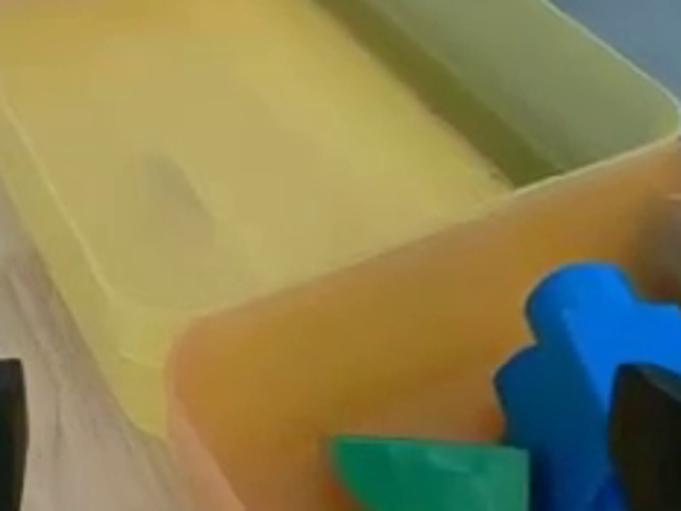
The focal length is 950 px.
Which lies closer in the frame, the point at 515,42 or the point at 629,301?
the point at 629,301

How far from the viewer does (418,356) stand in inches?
10.88

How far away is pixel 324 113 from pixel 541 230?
13.1cm

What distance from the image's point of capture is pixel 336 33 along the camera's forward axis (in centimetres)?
41.4

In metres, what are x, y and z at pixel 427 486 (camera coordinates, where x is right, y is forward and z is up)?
(0.021, 0.240, -0.057)

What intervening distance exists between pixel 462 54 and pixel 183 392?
0.205 meters

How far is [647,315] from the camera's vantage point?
0.240 metres

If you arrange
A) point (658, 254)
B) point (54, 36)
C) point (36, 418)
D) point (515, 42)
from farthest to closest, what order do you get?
1. point (54, 36)
2. point (515, 42)
3. point (658, 254)
4. point (36, 418)

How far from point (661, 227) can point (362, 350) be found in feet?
0.348

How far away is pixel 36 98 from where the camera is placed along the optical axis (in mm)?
363

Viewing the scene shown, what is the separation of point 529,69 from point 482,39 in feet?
0.083

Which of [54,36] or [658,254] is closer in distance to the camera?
[658,254]

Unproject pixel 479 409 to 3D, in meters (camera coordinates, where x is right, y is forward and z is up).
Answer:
(0.040, 0.290, -0.046)

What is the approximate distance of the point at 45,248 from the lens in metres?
0.287

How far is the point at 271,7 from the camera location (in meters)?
0.424

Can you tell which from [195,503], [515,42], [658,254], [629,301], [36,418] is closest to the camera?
[195,503]

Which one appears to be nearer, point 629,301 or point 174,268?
point 629,301

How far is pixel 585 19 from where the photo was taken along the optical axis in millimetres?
2143

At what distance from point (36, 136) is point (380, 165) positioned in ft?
0.427

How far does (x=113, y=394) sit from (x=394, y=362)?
83 millimetres

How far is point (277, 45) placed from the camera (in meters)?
0.406

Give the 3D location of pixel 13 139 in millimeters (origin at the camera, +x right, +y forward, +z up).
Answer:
(-96, 269, 34)

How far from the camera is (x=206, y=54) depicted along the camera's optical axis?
0.396 metres
